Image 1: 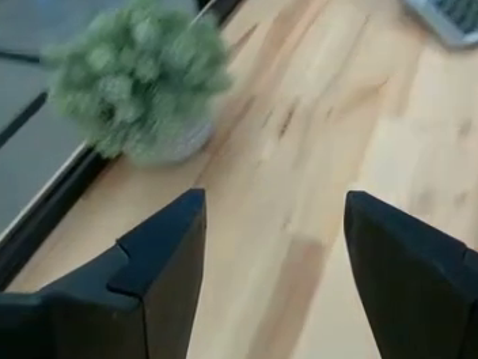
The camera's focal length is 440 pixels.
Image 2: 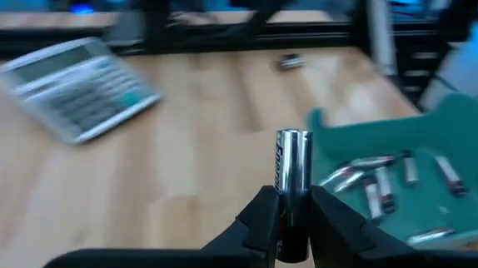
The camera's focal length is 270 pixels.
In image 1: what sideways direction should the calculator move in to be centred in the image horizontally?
Left.
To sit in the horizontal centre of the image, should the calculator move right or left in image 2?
Right.
